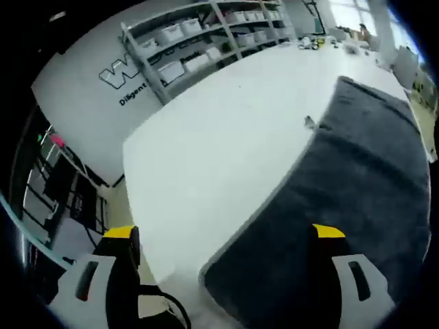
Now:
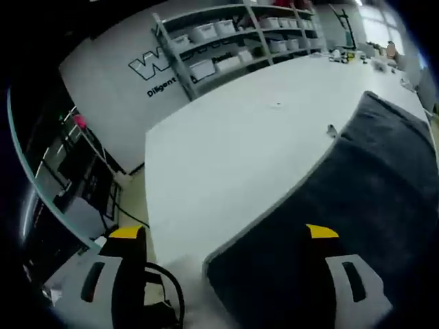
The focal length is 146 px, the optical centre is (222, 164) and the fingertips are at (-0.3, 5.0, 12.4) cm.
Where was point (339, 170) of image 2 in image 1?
[322, 163]
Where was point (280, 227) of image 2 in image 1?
[268, 229]
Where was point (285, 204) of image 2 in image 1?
[271, 205]
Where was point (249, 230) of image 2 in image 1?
[238, 236]
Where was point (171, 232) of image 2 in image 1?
[162, 243]
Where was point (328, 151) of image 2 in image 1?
[308, 145]
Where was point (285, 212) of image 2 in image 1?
[271, 213]
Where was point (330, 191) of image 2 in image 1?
[314, 186]
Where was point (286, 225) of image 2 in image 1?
[273, 227]
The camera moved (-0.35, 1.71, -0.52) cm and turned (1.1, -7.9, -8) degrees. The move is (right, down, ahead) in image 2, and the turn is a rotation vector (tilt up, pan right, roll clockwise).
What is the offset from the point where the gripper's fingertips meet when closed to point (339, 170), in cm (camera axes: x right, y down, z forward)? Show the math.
Match in image 1: (322, 163)
Lens distortion: too large to triangulate
Depth: about 18.3 cm
Right of the camera: about 19.4 cm
Down from the camera: about 1.0 cm
From the fingertips = (right, down, depth) - fingertips = (19.4, 1.0, 18.3) - (-0.3, 5.0, 12.4) = (19.7, -4.0, 5.9) cm
Between the fingers? no
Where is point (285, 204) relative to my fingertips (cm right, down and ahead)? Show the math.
Match in image 1: (271, 205)
Lens distortion: small
With the camera's turn undone = (271, 205) rotated by (-1.1, 7.9, 8) degrees = (288, 219)
Shift in y = 219 - 204 = 15 px
Pixels from centre = 219 - 164 = 55 px
Depth = (focal length * move down - pixels from centre * move ahead) / shift = (146 * 1.71 - 55 * (-0.52)) / 15 = (249.66 - (-28.6)) / 15 = 278.26 / 15 = 18.6 cm
Right of the camera: about 8.9 cm
Down from the camera: about 5.7 cm
From the fingertips = (right, down, depth) - fingertips = (8.9, 5.7, 18.6) - (-0.3, 5.0, 12.4) = (9.2, 0.7, 6.2) cm
Between the fingers? no
